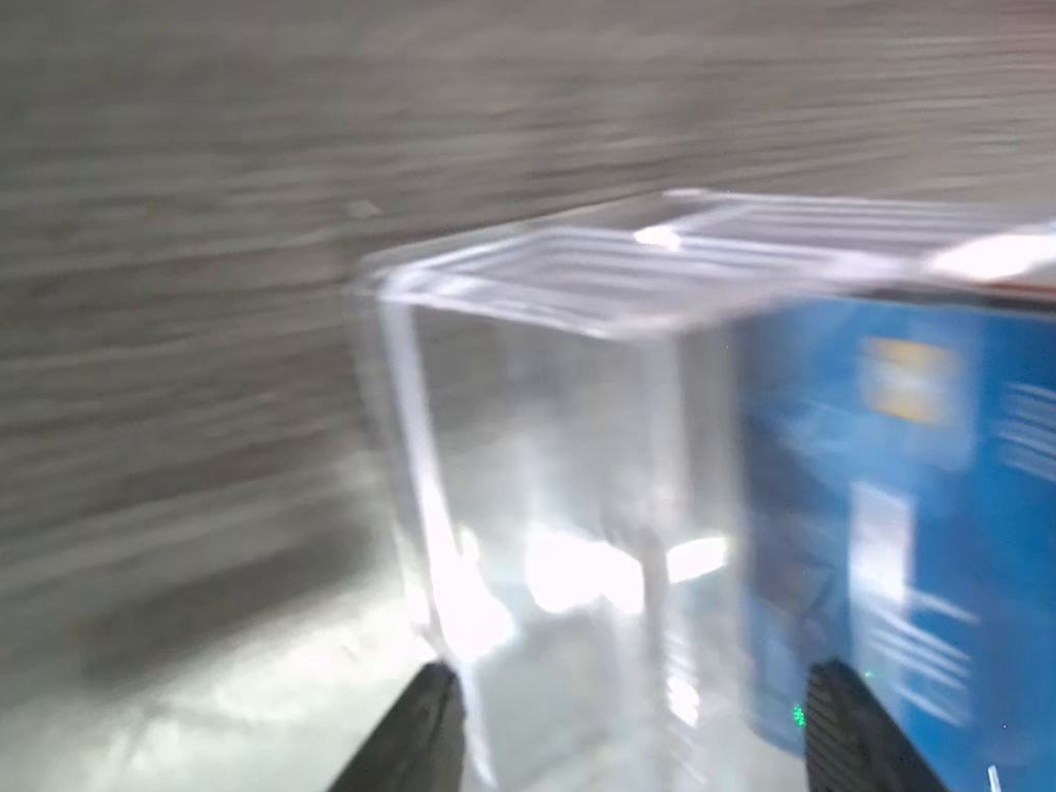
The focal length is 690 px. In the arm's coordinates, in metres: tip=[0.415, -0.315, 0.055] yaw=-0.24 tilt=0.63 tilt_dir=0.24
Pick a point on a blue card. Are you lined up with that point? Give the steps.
Blue card: at (931, 515)
Spot straight below the gripper: (509, 598)
Error right in the image ≈ 0.044 m
Error up in the image ≈ 0.023 m
Image right, in the arm's axes = (cos(yaw), sin(yaw)) = (cos(-0.24), sin(-0.24)) = (0.971, -0.238)
Image up, in the arm's axes = (-sin(yaw), cos(yaw)) = (0.238, 0.971)
Move = error right · image right + error up · image up = 0.044 · (0.971, -0.238) + 0.023 · (0.238, 0.971) = (0.048, 0.012) m
Target = tip + move = (0.415, -0.315) + (0.048, 0.012) = (0.463, -0.303) m
Length of the move = √(0.048² + 0.012²) = 0.049 m
Lined up (within 0.02 m)? 0.049 ≥ 0.02, so no
